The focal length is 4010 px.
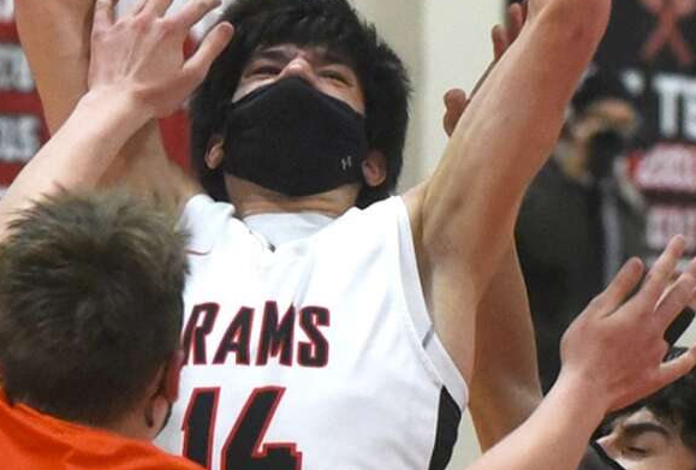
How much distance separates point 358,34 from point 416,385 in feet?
3.12

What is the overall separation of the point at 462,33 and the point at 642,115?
751 millimetres

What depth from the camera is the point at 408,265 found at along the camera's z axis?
592cm

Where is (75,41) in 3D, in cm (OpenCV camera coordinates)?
(-43, -31, 633)

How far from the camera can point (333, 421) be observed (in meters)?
5.69

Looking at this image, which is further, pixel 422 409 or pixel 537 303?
pixel 537 303

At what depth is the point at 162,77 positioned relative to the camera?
5.85 m

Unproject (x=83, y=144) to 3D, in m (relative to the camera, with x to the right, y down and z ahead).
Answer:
(-0.37, -0.13, 5.66)

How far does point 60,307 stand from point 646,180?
27.2ft

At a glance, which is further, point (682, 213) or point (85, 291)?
point (682, 213)

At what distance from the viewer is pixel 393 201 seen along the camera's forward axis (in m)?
6.12

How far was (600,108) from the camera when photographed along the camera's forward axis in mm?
11758

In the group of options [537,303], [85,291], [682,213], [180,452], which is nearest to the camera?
[85,291]

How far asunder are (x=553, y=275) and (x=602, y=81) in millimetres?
1137

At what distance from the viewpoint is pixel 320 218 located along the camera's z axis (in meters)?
6.31

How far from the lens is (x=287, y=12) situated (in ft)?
21.5

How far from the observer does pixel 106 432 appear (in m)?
4.72

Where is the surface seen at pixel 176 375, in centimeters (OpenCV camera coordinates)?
(-21, 17, 480)

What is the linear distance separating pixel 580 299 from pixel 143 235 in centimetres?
635

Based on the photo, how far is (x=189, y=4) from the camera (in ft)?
19.6

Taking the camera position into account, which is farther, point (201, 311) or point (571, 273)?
point (571, 273)

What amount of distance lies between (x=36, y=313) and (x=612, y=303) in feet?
2.89

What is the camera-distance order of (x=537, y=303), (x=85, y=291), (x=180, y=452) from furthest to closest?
(x=537, y=303) > (x=180, y=452) > (x=85, y=291)
